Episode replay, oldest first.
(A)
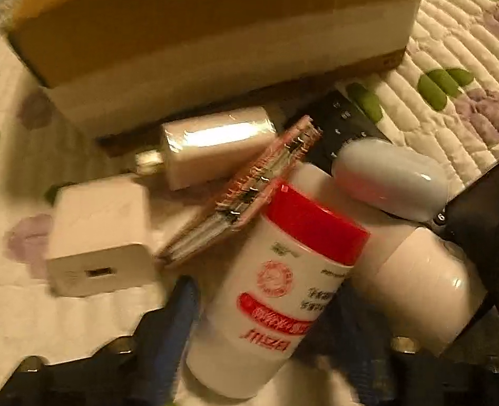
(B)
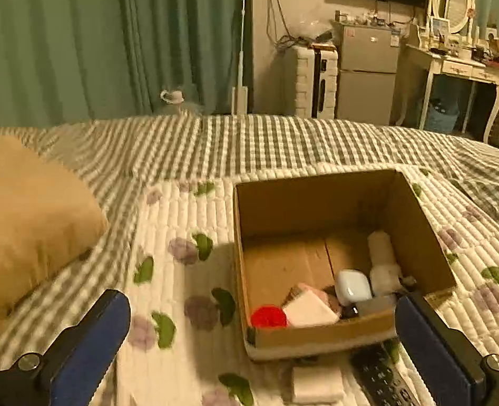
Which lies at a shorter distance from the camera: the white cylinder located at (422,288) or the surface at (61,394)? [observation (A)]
The surface at (61,394) is closer.

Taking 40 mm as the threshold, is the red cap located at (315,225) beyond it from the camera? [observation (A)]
yep

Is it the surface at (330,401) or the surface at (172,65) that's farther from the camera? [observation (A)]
The surface at (172,65) sits farther back.

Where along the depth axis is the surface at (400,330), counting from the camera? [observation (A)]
It's roughly 95 mm from the lens.

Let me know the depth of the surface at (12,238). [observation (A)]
Maybe 140 mm.

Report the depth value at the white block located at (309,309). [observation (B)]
346 mm, roughly.

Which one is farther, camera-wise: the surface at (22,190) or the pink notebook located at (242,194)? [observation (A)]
The surface at (22,190), I'd say.

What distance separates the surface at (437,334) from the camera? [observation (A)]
The depth is 87 mm.

